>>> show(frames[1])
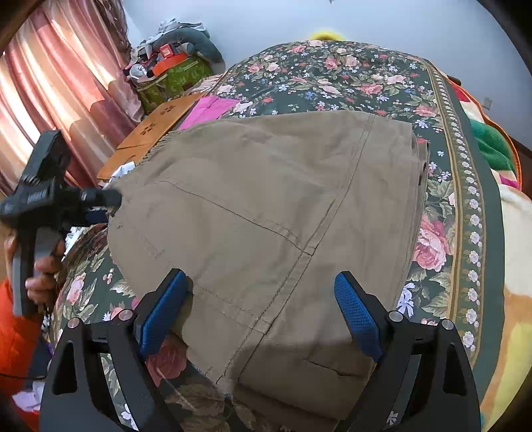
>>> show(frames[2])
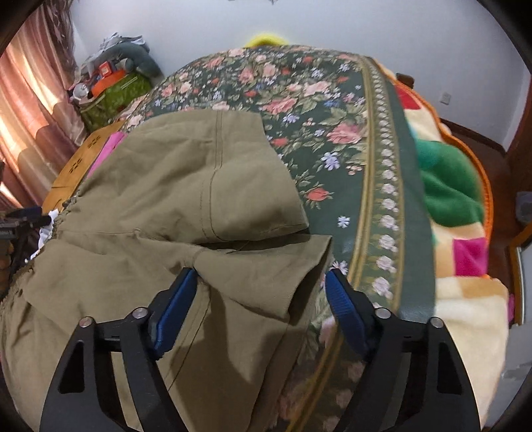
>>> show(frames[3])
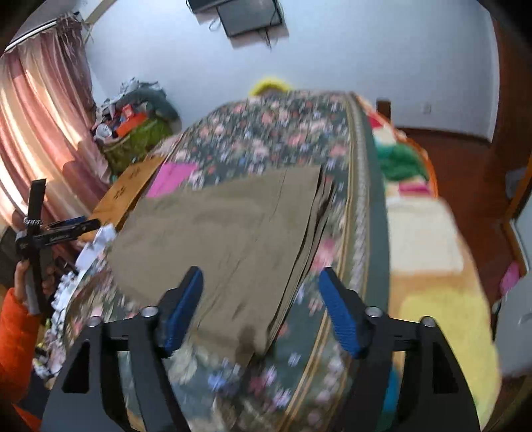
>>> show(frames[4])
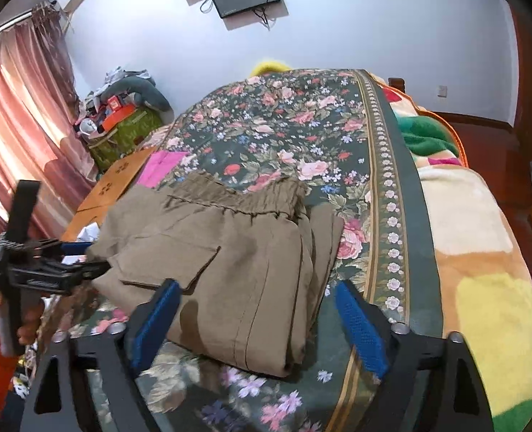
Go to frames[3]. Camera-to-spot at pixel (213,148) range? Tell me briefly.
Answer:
Its depth is about 70.4 centimeters.
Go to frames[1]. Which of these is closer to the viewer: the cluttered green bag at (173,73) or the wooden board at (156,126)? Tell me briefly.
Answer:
Should be the wooden board.
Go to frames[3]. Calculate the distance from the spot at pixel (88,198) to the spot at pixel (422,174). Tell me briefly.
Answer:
~204.8 centimeters
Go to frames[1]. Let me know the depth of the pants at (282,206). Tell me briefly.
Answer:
Close to 14.8 centimeters.
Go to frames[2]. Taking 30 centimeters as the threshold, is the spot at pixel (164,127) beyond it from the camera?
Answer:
nope
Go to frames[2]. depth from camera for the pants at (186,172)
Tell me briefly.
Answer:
The depth is 19.2 centimeters.
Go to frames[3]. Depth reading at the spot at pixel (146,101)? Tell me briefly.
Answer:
Somewhere near 131.8 centimeters.
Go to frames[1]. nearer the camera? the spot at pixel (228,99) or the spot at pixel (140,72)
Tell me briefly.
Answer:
The spot at pixel (228,99) sits closer.
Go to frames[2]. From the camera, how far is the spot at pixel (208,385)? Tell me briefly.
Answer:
The spot at pixel (208,385) sits about 9.2 centimeters away.
